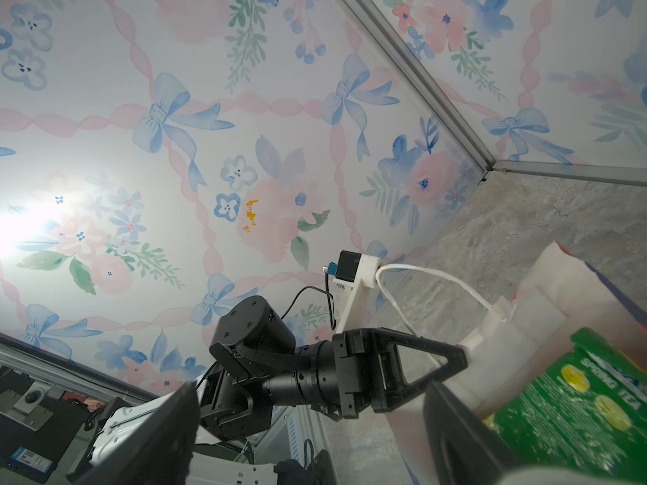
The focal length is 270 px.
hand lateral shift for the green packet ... Right 0.176 m
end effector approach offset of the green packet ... 0.040 m
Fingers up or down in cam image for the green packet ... Down
